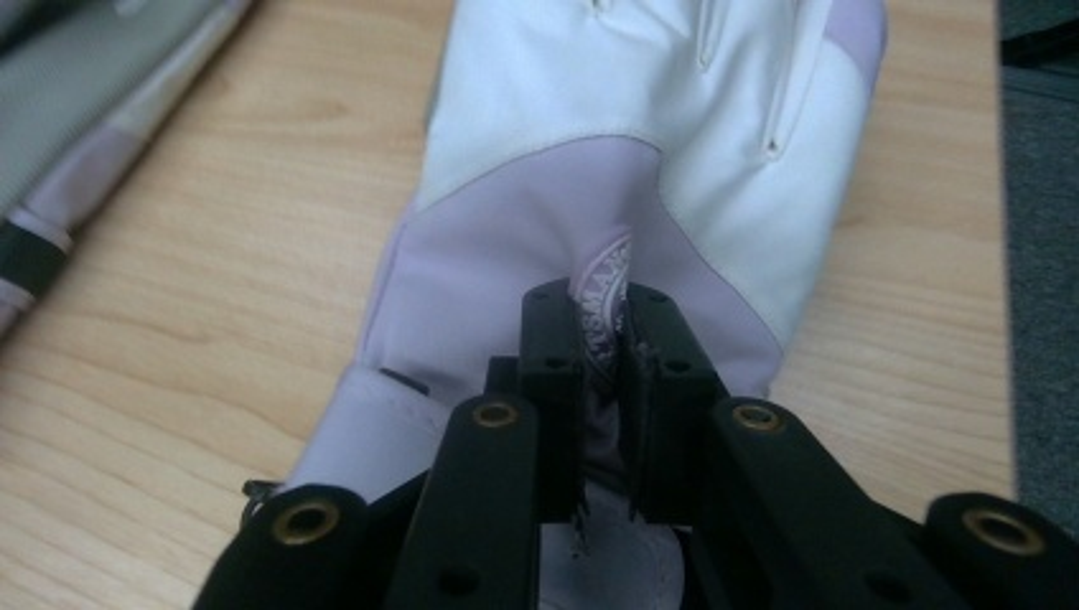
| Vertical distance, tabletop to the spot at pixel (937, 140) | 0.0 cm |
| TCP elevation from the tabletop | 4.8 cm |
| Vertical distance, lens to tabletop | 15.3 cm |
